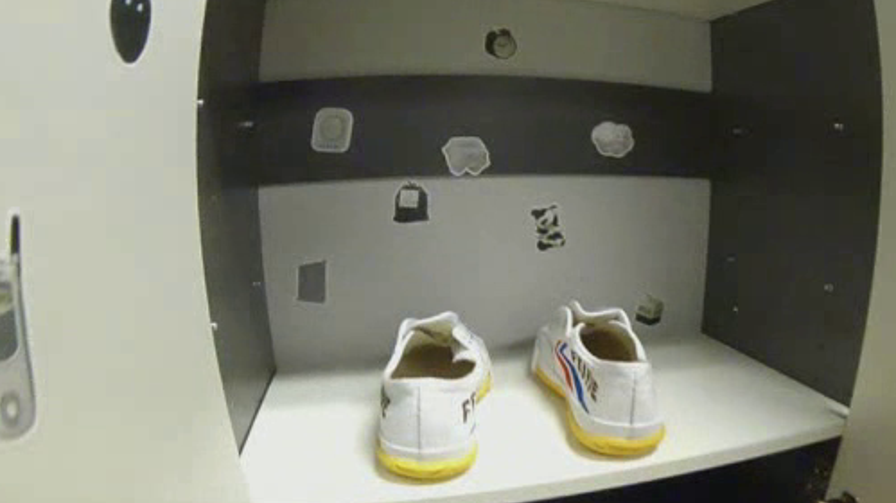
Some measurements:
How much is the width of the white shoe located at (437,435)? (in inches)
2.3 inches
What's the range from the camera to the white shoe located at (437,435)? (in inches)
It's 13.1 inches away.
